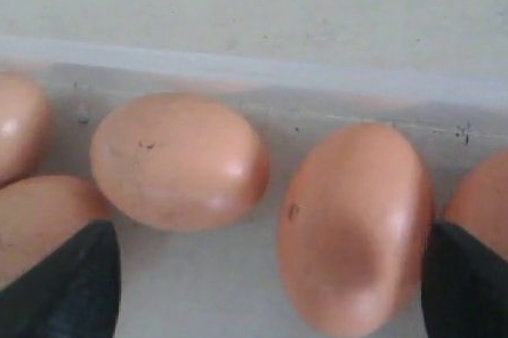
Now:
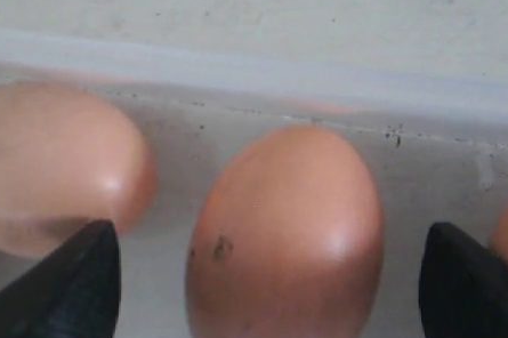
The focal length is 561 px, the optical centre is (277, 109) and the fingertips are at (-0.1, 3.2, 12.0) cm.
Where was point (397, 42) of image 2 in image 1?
[472, 57]
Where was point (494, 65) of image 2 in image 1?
out of view
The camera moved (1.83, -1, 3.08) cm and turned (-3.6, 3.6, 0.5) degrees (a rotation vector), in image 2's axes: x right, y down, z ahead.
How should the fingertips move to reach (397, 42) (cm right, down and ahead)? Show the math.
Match in image 1: (472, 57)
Lens distortion: small
Without the rotation = (472, 57) rotated by (3.6, -3.6, -0.5) degrees = (434, 21)
Parallax in x = 434 - 397 = 37 px
Pixels from centre = 434 - 277 = 157 px
Depth = (focal length · move right - pixels from centre · move ahead) / parallax = (561 · 1.83 - 157 · 3.08) / 37 = (1026.63 - 483.56) / 37 = 543.07 / 37 = 14.7 cm
Right of the camera = (x - centre x) · depth / focal length = (397 - 277) · 14.7 / 561 = 3.1 cm
Down from the camera = (y - centre y) · depth / focal length = (42 - 109) · 14.7 / 561 = -1.8 cm
Offset = (right, down, depth) - fingertips = (3.1, -1.8, 14.7) - (-0.1, 3.2, 12.0) = (3.2, -5.0, 2.7) cm
Between the fingers? no
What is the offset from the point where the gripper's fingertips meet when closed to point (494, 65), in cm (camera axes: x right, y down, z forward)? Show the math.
Match in image 1: out of view, so can't triangulate
Depth by eye ≈ 13.8 cm
Right of the camera = (x - centre x) · depth / focal length = (494 - 277) · 13.8 / 561 = 5.3 cm
Down from the camera = (y - centre y) · depth / focal length = (65 - 109) · 13.8 / 561 = -1.1 cm
Offset = (right, down, depth) - fingertips = (5.3, -1.1, 13.8) - (-0.1, 3.2, 12.0) = (5.4, -4.3, 1.8) cm
Between the fingers? no
